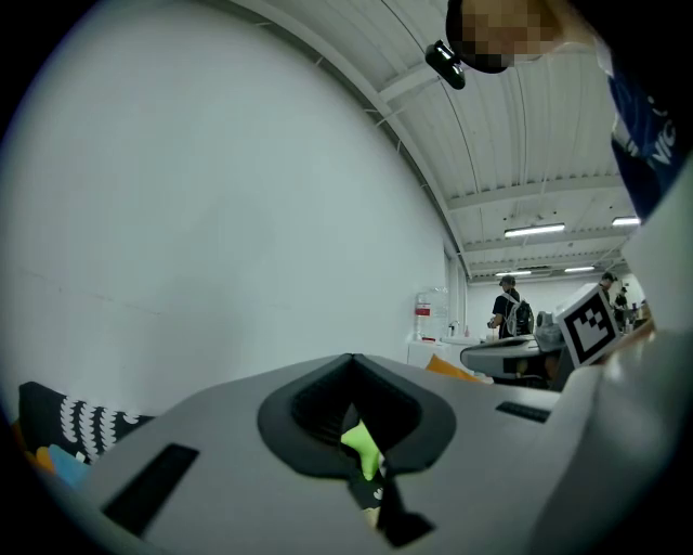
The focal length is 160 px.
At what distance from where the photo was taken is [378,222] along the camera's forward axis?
1.067 m

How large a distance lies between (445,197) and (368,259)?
219.0 centimetres

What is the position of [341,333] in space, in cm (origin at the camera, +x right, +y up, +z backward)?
(-3.5, -27.0, -75.5)

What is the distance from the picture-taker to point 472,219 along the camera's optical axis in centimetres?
233.6

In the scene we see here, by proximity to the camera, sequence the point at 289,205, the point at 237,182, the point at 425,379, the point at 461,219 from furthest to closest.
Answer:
the point at 461,219
the point at 289,205
the point at 237,182
the point at 425,379

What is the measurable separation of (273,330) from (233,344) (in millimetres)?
140

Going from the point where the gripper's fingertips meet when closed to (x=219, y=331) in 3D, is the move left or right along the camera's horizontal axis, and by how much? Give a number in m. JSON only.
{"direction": "left", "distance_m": 0.391}

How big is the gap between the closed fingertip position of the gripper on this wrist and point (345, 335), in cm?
70.3

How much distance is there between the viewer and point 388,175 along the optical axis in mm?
1253

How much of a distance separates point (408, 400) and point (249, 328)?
543 mm

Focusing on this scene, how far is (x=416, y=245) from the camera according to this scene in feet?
4.910

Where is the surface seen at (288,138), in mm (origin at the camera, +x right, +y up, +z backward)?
(-281, 645, -600)

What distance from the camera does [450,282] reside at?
342.8 cm

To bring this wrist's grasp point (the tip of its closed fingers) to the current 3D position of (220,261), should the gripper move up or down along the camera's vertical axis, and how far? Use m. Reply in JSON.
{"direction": "up", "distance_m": 0.099}

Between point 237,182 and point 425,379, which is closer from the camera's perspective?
point 425,379

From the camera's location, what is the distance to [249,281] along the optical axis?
18.90 inches

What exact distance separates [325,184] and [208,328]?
0.773 meters

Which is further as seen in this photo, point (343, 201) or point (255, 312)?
point (343, 201)

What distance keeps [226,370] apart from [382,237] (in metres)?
1.075

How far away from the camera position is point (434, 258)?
1895mm

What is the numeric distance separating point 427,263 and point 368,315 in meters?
1.118

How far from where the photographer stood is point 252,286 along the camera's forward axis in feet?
1.597

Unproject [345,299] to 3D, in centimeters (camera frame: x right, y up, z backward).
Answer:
(-1.5, -11.2, -79.4)

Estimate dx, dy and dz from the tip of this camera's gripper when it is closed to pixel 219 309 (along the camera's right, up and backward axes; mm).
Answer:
(-390, -43, -293)

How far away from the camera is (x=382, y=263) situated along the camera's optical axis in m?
1.068

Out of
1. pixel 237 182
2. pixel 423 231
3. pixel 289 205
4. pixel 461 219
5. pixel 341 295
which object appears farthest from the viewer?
pixel 461 219

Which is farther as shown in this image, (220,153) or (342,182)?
(342,182)
